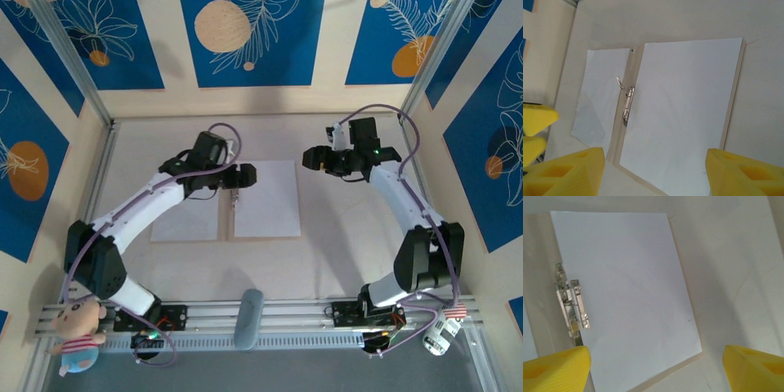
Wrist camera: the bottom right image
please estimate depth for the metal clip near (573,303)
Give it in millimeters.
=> about 228mm
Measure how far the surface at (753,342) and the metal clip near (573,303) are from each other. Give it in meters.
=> about 0.427m
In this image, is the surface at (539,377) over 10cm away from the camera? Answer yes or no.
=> no
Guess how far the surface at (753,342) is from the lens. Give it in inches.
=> about 16.1in
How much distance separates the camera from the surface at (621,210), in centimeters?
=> about 29.3cm
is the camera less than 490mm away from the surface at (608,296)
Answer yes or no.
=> yes
